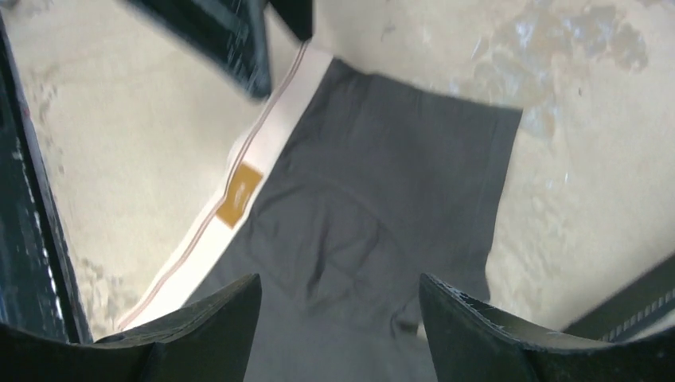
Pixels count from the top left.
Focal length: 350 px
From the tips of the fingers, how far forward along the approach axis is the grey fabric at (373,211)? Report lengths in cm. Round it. About 12 centimeters.
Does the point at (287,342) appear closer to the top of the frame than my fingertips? No.
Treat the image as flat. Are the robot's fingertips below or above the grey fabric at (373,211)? Below.
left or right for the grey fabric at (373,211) Right for the grey fabric at (373,211).
